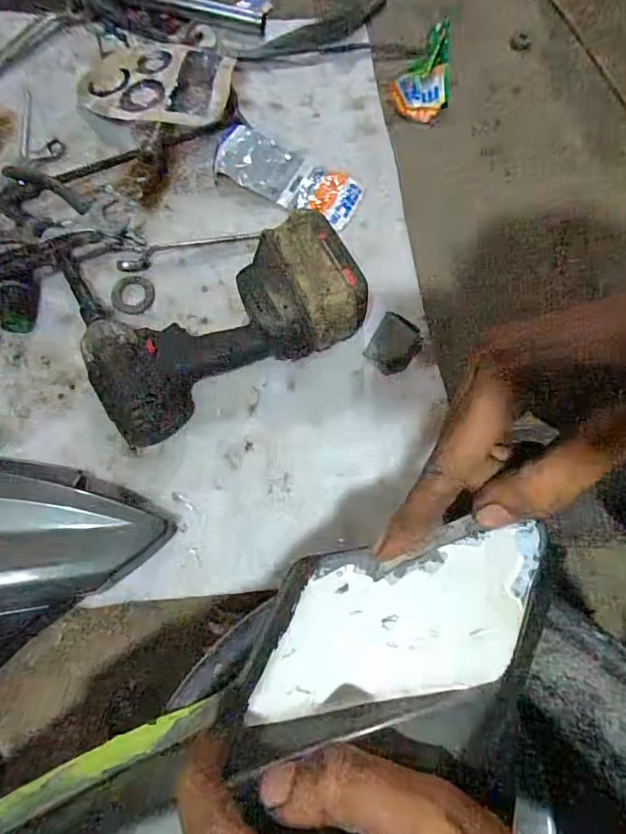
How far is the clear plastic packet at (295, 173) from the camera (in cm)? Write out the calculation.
Opposite edges: (217, 145), (356, 211)
True span ~ 18.1 cm
Apparent span = sqrt((356 - 217)**2 + (211 - 145)**2) = 154 px
Focal length ~ 500 px
Depth = focal length * true span / apparent span = 500 * 18.1 / 154 = 58.8 cm
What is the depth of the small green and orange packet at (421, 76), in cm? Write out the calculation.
Opposite edges: (433, 25), (431, 121)
True span ~ 12.6 cm
Apparent span = sqrt((433 - 431)**2 + (121 - 25)**2) = 96 px
Depth = focal length * true span / apparent span = 500 * 12.6 / 96 = 65.6 cm
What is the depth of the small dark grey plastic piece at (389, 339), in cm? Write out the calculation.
Opposite edges: (409, 321), (378, 369)
True span ~ 5.9 cm
Apparent span = sqrt((409 - 378)**2 + (369 - 321)**2) = 57 px
Depth = focal length * true span / apparent span = 500 * 5.9 / 57 = 51.8 cm
